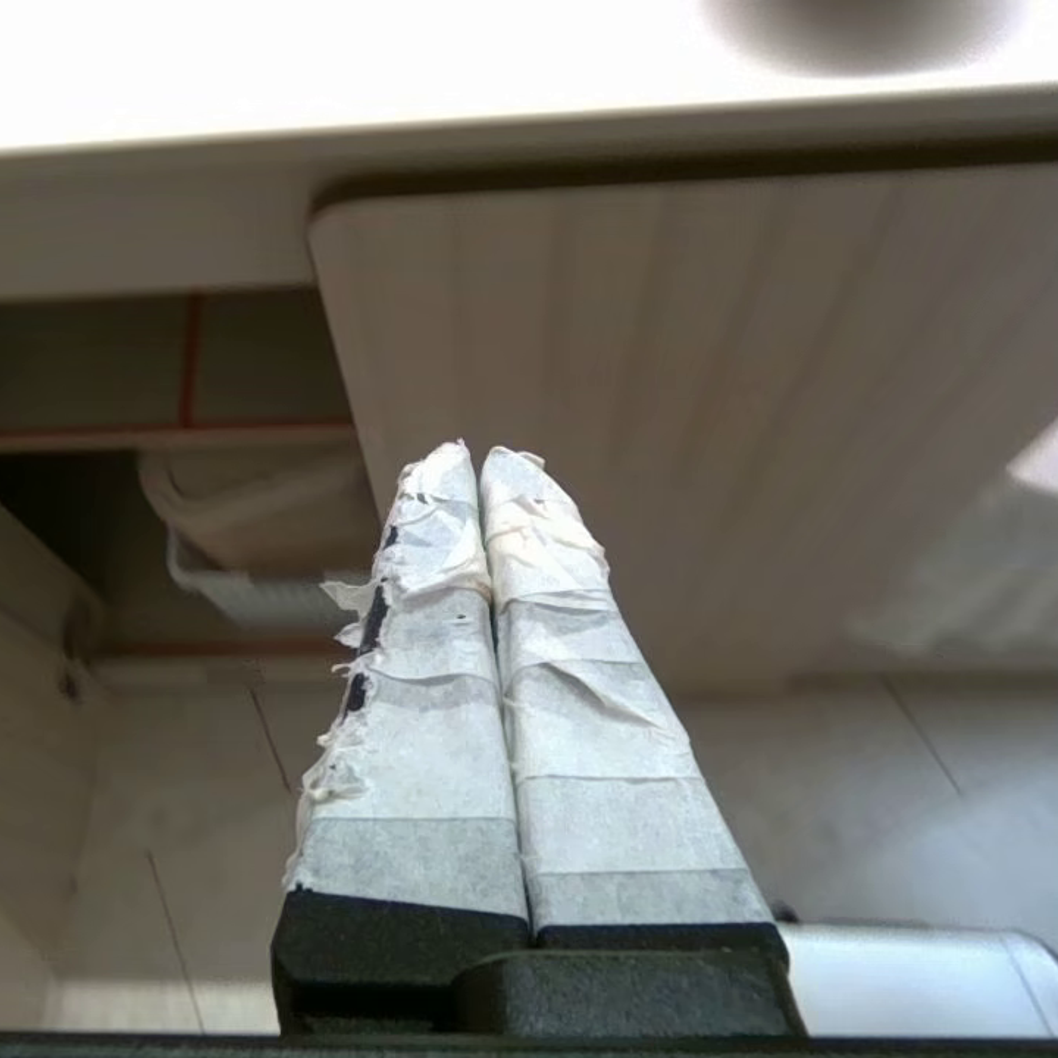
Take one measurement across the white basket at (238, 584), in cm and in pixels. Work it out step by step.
Real span ≈ 19.2 cm
Endpoints: (168, 568), (341, 608)
Span in the image = √((341 - 168)² + (608 - 568)²) = 178 px
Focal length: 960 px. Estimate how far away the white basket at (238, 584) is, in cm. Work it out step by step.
Distance from the camera = focal length · real span / span in the image = 960 · 19.2 / 178 = 103.6 cm
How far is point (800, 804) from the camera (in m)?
1.109
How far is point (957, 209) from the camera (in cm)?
39.2
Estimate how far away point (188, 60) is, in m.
0.378
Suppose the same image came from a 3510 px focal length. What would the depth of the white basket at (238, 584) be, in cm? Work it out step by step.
Distance from the camera = focal length · real span / span in the image = 3510 · 19.2 / 178 = 378.6 cm
